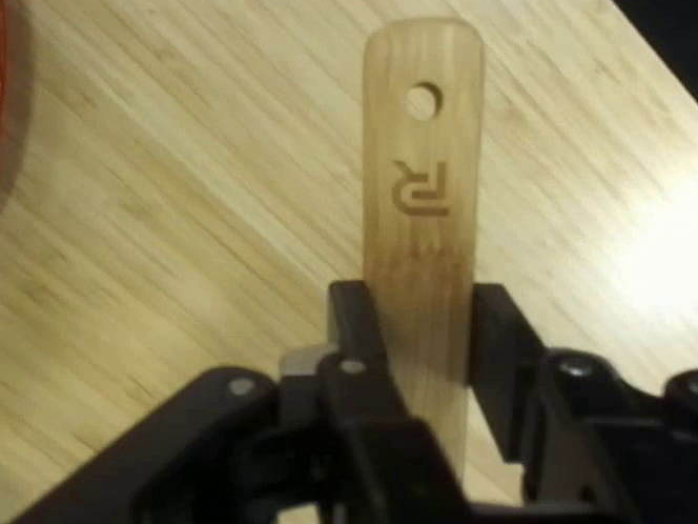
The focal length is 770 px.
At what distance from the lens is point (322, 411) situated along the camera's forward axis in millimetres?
121

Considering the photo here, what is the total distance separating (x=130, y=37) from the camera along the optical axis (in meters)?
0.277

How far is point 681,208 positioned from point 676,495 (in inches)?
10.22

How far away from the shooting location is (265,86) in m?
0.290

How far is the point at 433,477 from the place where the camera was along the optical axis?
9.4 centimetres

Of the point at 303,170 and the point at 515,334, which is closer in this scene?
the point at 515,334

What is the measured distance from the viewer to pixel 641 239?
1.087ft

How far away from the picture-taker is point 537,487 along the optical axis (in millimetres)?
132

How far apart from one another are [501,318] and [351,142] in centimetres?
16.3

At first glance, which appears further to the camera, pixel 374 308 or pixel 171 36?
pixel 171 36

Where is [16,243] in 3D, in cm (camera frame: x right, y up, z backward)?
(-13.3, 0.7, -29.8)

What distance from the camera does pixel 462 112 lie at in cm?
15.6

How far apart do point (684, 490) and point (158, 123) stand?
0.239 metres

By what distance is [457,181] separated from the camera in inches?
6.27

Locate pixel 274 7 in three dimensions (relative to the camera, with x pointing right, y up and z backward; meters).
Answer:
(-0.027, 0.094, -0.281)

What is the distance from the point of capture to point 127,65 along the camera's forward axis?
28.1 centimetres

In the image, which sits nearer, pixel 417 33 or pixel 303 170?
pixel 417 33

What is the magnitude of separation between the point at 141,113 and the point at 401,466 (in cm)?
22.5

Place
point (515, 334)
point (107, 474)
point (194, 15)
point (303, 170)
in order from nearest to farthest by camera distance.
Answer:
point (107, 474)
point (515, 334)
point (194, 15)
point (303, 170)

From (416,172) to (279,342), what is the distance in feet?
0.597

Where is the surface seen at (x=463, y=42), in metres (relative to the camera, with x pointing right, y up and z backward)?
(0.022, 0.043, -0.153)

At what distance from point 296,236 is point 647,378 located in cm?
17.1

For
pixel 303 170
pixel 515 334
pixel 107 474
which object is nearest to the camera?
pixel 107 474
